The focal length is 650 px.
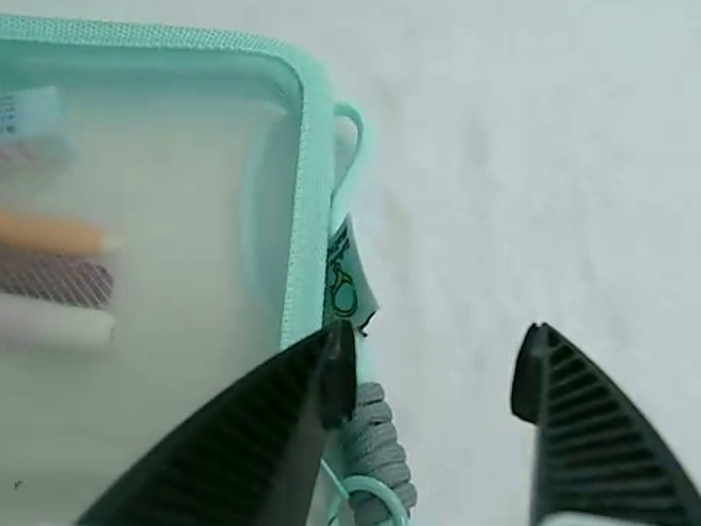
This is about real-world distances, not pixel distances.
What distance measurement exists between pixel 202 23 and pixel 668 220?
0.573ft

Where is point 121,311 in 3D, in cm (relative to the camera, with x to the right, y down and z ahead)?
(-6.6, 1.4, 19.4)

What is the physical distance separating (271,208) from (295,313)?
1.70 inches

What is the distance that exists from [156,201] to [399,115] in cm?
8.5

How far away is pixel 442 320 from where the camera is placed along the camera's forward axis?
0.201m

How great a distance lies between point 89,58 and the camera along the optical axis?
0.214 meters

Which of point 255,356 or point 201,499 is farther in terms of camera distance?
point 255,356

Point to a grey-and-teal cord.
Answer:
[371,486]

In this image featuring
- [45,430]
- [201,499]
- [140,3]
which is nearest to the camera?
[201,499]

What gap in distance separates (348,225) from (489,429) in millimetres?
73

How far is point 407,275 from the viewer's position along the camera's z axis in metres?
0.205

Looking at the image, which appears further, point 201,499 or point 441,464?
point 441,464

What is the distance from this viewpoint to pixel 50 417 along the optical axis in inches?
7.16

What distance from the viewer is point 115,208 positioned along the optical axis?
20.6 centimetres

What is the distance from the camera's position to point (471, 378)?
0.195 m

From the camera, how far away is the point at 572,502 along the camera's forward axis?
8.5 cm

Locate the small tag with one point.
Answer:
(343, 278)

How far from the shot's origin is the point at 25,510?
0.569 ft

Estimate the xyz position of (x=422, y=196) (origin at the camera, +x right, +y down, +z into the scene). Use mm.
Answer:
(24, -22, 216)
